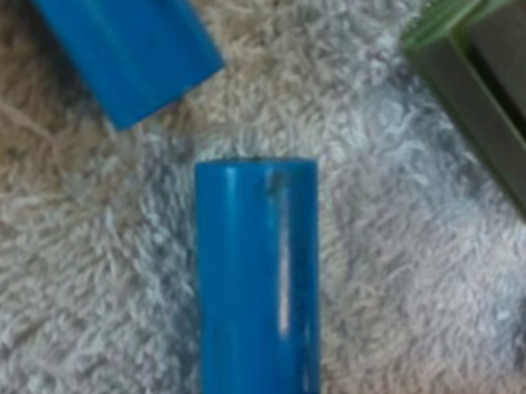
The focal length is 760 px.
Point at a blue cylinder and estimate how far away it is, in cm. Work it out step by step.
Pixel: (254, 205)
Endpoints: (204, 336), (318, 334)
Size in pixels = √((318 − 204)² + (336 − 334)²) = 114 px
Real size ≈ 1.4 cm
Distance = focal length × real size ÷ size in pixels = 760 × 1.4 ÷ 114 = 9.3 cm
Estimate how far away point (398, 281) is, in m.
0.127
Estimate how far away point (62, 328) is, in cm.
11.5
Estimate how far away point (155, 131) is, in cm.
11.5
